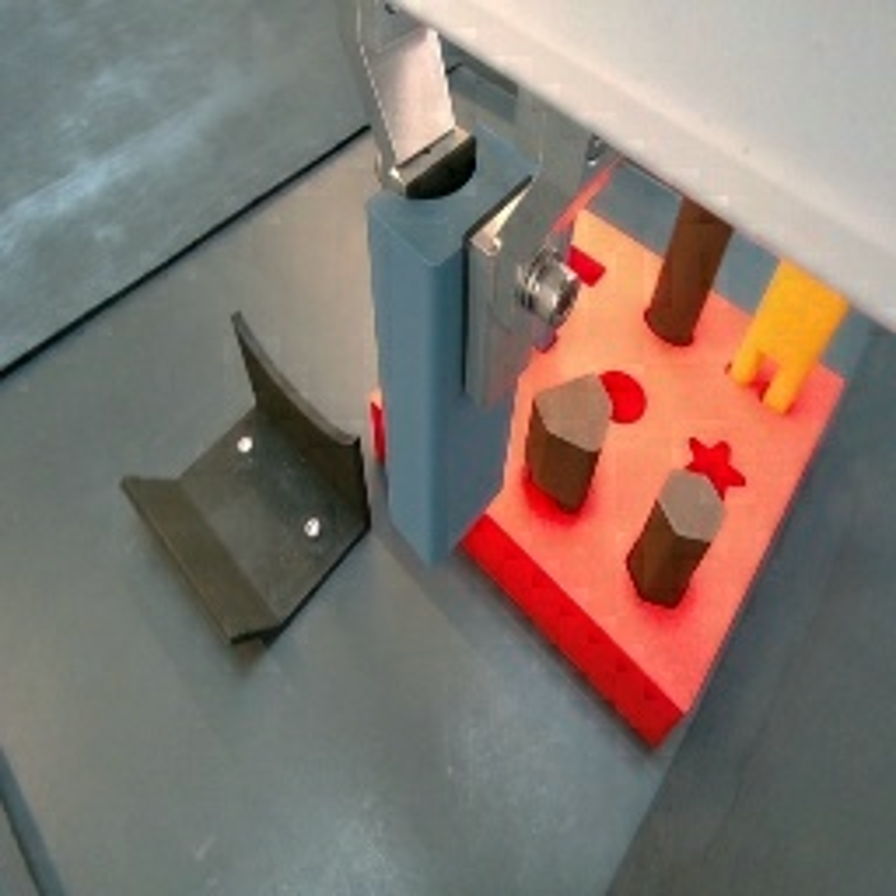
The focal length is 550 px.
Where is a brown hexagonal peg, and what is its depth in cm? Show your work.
Pixel: (568, 425)
Edge pixels: (530, 433), (599, 446)
Size in the image = √((599 − 530)² + (446 − 433)²) = 70 px
Real size ≈ 3.8 cm
Distance = focal length × real size ÷ size in the image = 550 × 3.8 ÷ 70 = 29.9 cm
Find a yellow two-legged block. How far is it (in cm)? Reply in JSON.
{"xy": [799, 316], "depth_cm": 31.9}
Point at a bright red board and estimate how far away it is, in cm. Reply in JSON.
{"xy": [568, 575], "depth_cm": 30.2}
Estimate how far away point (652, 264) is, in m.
0.423
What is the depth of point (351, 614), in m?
0.345
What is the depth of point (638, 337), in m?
0.386
